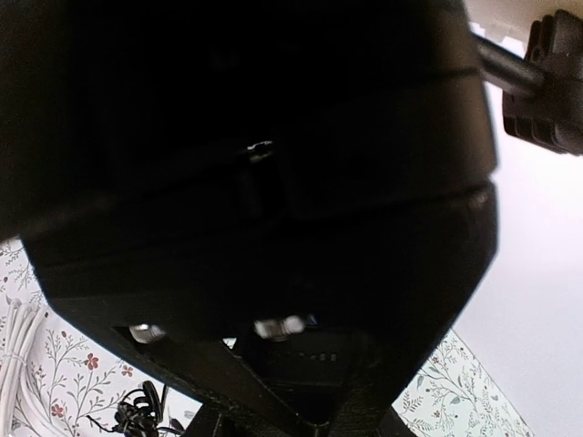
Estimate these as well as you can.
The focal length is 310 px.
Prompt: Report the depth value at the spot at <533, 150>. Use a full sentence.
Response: As far as I can tell, the spot at <533, 150> is 38.7 centimeters from the camera.

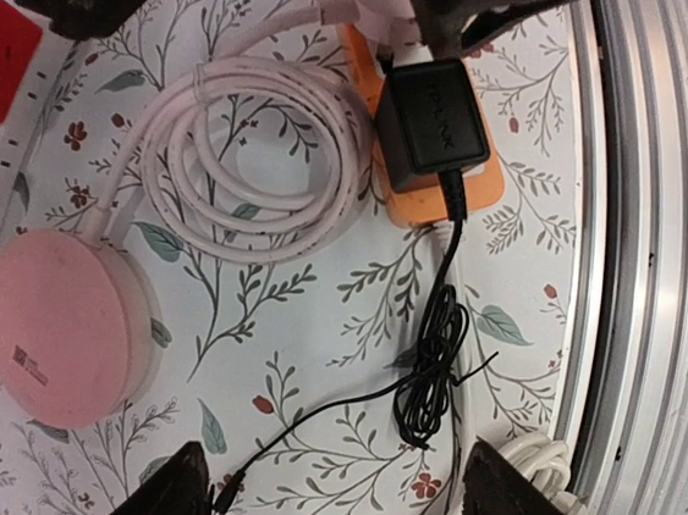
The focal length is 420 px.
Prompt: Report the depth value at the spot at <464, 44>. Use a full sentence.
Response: As far as I can tell, the spot at <464, 44> is 12.2 centimeters from the camera.

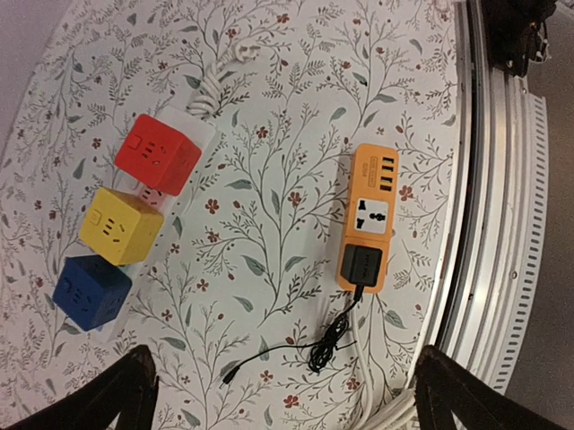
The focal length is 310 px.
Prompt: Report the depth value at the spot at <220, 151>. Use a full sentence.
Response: As far as I can tell, the spot at <220, 151> is 35.7 centimeters from the camera.

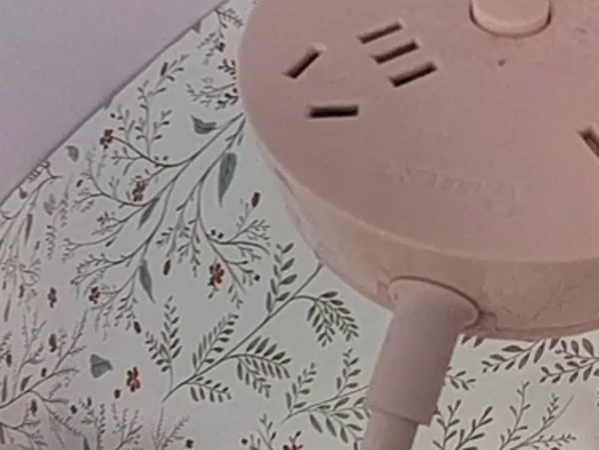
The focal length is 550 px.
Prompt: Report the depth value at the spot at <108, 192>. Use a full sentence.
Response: As far as I can tell, the spot at <108, 192> is 41.0 centimeters from the camera.

